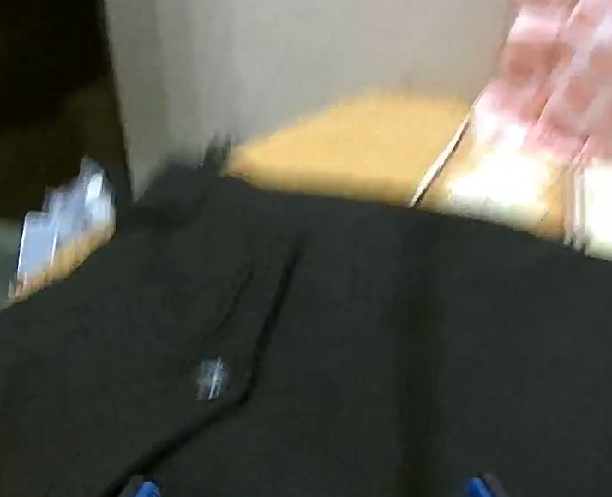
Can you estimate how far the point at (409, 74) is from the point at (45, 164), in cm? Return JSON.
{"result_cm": 52.3}
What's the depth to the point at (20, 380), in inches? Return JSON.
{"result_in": 5.5}
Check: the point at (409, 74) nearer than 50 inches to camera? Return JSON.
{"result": true}
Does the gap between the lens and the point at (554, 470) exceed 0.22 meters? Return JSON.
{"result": false}
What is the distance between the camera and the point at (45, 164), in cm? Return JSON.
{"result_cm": 71.6}
